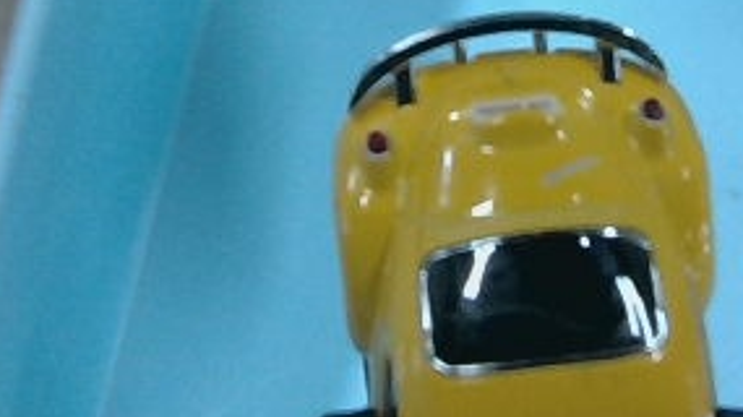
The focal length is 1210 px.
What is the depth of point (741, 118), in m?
0.29
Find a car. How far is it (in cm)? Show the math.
Position in the image: (522, 196)
Endpoints: (359, 350), (709, 339)
Span in pixels = √((709 − 359)² + (350 − 339)²) = 350 px
Real span ≈ 4.4 cm
Distance = focal length × real span ÷ span in pixels = 1210 × 4.4 ÷ 350 = 15.2 cm
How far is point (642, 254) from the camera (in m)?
0.14
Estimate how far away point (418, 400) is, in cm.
13.3
